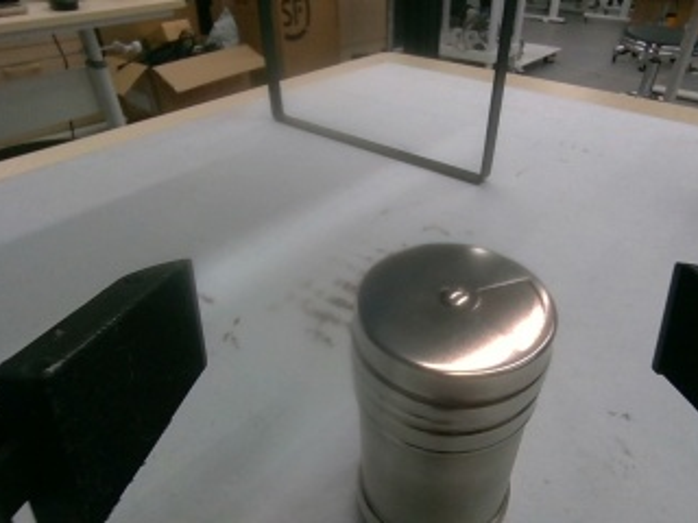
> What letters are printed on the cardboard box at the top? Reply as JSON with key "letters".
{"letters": "SF"}
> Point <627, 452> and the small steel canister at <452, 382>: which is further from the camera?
Point <627, 452>
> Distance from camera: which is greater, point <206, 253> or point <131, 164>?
Point <131, 164>
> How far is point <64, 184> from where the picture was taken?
Around 318 mm
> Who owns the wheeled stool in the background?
I can't tell from the photo who owns it.
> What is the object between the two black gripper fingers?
It is a shiny metal canister with a round lid.
